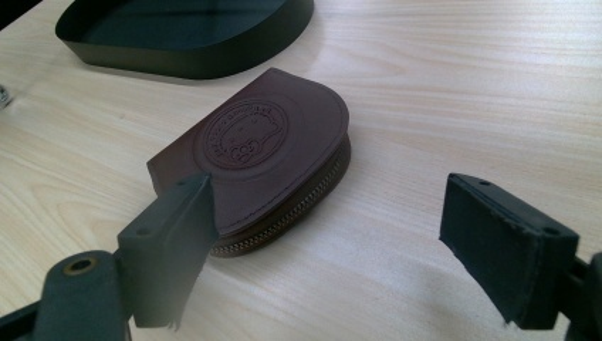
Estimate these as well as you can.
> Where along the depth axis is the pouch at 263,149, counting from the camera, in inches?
6.2 inches
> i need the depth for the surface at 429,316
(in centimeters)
12.4 centimeters
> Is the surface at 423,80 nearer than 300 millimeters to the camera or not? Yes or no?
Yes
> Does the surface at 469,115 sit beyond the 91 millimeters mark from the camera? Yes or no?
Yes
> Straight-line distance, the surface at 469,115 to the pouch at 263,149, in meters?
0.115 meters
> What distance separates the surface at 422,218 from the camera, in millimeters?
146 millimeters
